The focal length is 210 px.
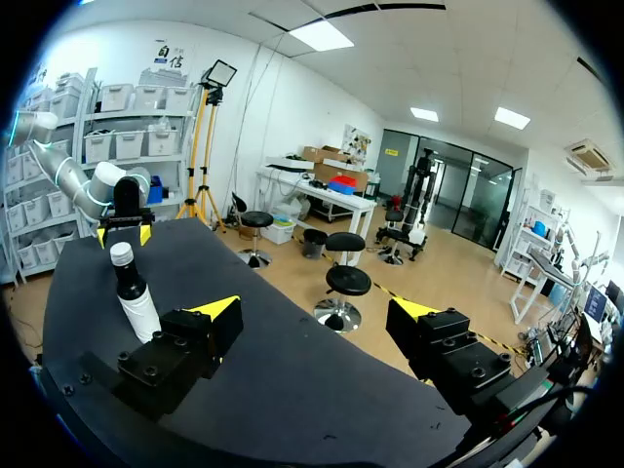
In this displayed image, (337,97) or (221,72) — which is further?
(337,97)

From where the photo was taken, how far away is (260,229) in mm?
2471

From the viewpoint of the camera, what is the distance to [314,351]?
32.0 cm

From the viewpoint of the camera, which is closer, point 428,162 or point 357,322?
point 357,322

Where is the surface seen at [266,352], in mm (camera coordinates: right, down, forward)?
(-87, 215, 307)

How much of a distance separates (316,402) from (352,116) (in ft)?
14.929

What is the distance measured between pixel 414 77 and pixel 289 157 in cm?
211.8

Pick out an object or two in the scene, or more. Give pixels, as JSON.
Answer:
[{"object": "bottle", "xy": [136, 296]}]

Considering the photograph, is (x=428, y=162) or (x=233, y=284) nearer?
(x=233, y=284)

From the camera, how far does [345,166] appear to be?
2.958 m

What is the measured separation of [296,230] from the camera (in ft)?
9.445

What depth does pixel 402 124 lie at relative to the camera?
183.88 inches

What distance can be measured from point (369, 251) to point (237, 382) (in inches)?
101.73

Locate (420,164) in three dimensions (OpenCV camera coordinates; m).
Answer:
(1.446, -0.911, 2.492)

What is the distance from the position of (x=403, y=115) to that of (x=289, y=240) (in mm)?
3981

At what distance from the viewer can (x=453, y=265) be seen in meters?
2.652

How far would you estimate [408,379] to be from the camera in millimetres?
258

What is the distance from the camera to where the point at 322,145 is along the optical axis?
3528 mm
